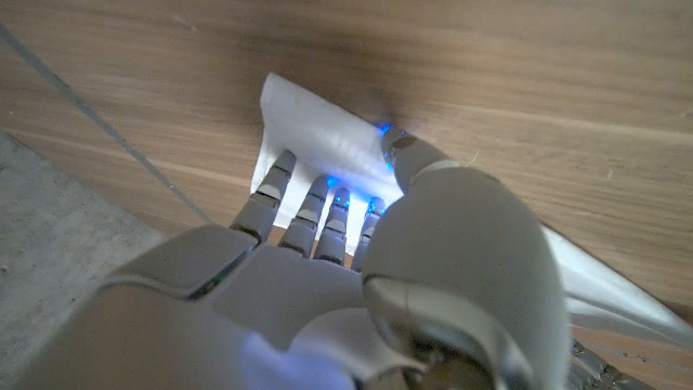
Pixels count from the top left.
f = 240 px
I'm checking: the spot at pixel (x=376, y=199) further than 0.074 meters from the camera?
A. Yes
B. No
A
